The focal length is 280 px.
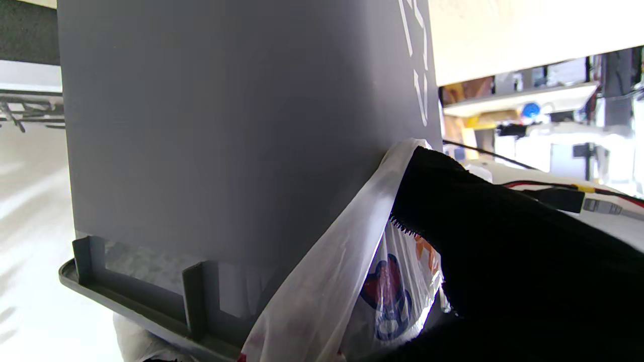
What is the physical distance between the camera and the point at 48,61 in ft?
1.006

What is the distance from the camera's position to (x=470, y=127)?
224.2 centimetres

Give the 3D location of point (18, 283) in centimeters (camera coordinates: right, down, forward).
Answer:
(-29.1, 10.0, 26.6)

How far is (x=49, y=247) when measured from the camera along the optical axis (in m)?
0.287

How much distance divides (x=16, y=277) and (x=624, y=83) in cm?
260.5

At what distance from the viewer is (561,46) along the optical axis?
60.5 cm

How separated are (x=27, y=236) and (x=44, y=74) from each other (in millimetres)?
178

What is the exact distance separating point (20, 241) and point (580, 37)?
979 mm

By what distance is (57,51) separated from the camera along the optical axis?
320 mm

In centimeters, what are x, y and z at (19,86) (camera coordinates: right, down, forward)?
(-31.1, -10.3, 28.6)

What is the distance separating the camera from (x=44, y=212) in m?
0.287

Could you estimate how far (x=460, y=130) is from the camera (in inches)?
86.00

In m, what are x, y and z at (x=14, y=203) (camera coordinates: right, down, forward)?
(-0.301, 0.021, 0.271)

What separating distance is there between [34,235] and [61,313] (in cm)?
8.7

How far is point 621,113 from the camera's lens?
1.644m

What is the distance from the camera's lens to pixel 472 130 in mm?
2287

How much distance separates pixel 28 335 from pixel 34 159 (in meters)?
0.179
